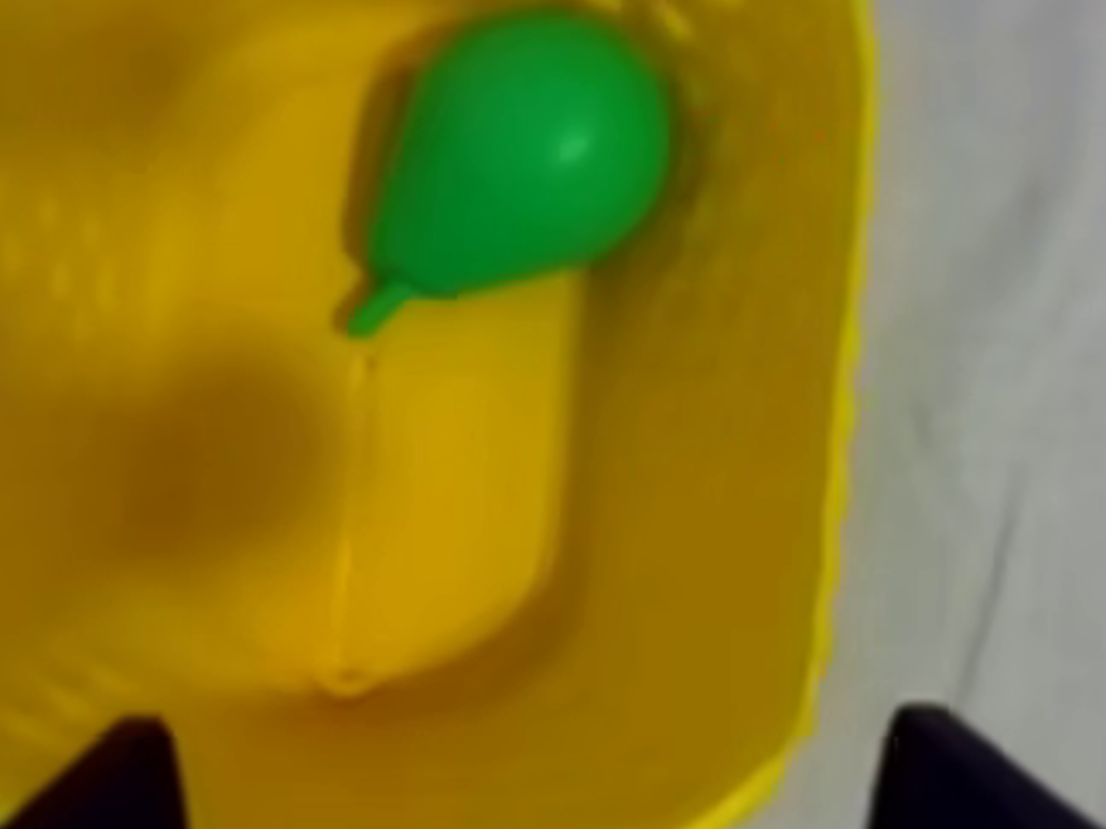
Relative to the camera, the pear at [527, 148] sits at a depth of 291 millimeters.
The breadth of the pear at [527, 148] is about 72 millimeters.
